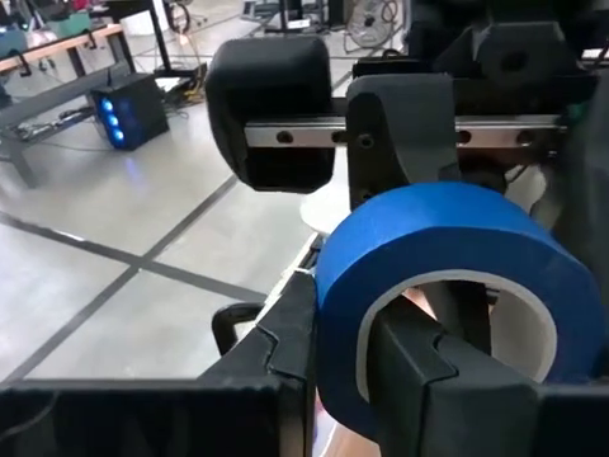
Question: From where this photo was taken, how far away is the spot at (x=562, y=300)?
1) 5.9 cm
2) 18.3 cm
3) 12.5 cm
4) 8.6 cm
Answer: 4

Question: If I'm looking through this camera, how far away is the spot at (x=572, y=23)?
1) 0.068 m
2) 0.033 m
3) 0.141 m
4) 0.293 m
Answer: 3

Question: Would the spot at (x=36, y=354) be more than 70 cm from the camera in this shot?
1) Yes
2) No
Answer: 1

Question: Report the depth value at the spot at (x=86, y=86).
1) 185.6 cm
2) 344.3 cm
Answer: 2

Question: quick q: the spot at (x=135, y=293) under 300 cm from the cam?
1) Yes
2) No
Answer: 1

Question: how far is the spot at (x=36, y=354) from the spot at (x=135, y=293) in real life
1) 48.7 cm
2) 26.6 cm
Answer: 1

